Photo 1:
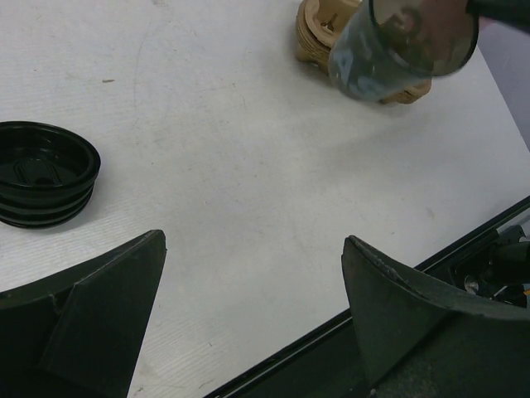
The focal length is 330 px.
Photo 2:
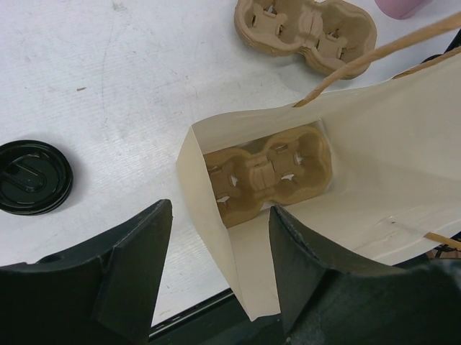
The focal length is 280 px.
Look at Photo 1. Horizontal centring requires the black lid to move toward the right.
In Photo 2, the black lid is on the left.
